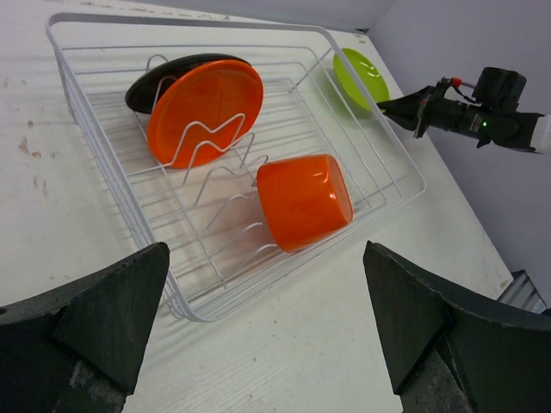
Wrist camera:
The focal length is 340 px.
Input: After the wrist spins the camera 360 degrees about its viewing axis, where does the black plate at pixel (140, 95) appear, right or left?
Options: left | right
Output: left
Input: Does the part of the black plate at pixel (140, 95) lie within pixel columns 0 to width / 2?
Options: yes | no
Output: yes
